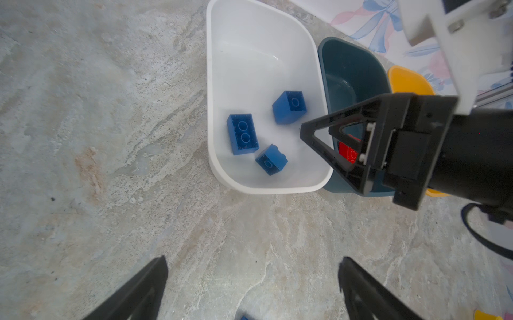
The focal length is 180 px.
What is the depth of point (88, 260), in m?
0.172
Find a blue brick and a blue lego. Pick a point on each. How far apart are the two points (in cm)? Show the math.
Blue brick: at (271, 159), depth ≈ 23.6 cm
Blue lego: at (289, 107), depth ≈ 25.3 cm
Offset across the image ≈ 7.4 cm
Depth offset = 25.3 − 23.6 = 1.7 cm
Total distance = √(offset across the image² + depth offset²) = √(7.4² + 1.7²) = 7.6 cm
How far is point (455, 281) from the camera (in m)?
0.382
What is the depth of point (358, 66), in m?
0.346
